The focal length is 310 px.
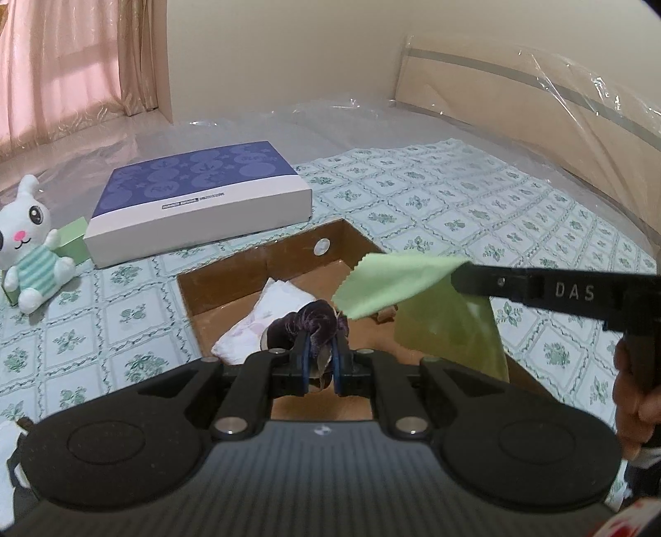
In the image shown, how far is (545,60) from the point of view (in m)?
0.832

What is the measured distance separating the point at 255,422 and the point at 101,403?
3.9 centimetres

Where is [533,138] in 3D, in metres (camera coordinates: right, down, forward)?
(0.897, -0.524, 1.008)

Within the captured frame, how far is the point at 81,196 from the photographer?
55.6 cm

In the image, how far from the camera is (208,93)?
1052mm

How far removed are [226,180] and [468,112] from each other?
4.232 feet

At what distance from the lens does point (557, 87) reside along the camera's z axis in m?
0.831

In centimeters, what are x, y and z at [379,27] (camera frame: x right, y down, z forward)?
(30.0, -122.7, 125.6)

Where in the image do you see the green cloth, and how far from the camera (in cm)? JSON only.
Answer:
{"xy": [397, 285], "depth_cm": 17.4}

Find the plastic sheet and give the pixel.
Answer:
(578, 95)

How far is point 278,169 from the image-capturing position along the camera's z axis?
508mm

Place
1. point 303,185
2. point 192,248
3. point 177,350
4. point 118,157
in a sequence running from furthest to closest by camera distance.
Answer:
1. point 118,157
2. point 303,185
3. point 192,248
4. point 177,350

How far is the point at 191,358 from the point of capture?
288mm

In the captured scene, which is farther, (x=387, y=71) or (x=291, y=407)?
(x=387, y=71)

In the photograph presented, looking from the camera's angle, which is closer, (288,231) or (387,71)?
(288,231)

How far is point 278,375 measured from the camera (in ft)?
0.301

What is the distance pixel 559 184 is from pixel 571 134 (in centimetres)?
32.1

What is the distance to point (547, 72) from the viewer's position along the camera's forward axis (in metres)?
0.842

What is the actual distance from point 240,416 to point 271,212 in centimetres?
41.2
